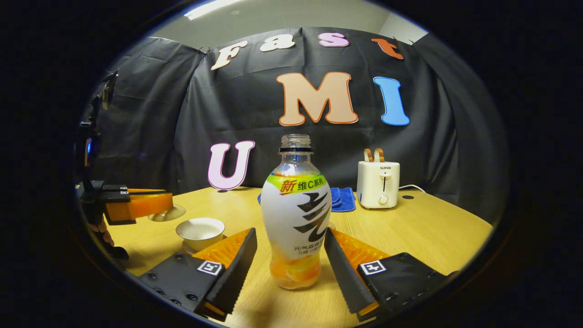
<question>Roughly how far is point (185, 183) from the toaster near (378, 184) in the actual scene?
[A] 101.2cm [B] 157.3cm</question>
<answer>[A] 101.2cm</answer>
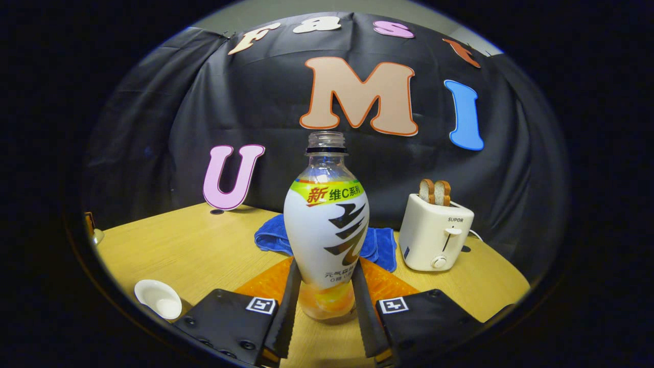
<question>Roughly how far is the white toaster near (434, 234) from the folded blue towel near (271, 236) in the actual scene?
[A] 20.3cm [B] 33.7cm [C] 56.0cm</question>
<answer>[B] 33.7cm</answer>
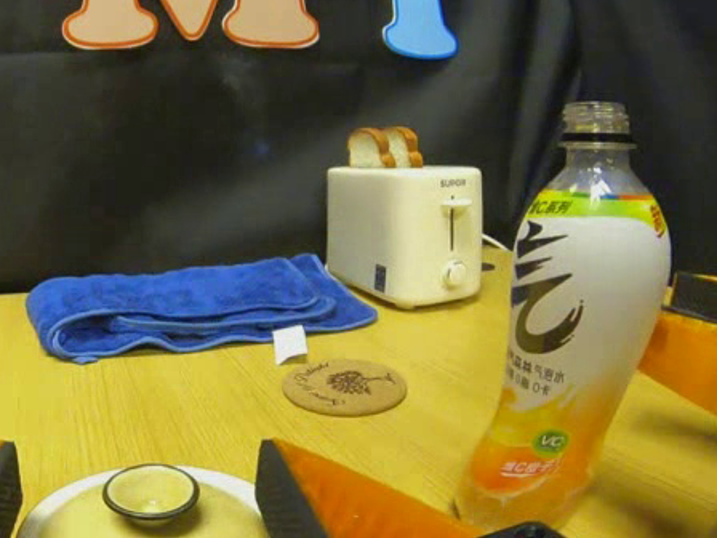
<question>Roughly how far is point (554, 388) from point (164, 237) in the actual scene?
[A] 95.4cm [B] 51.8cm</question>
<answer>[B] 51.8cm</answer>
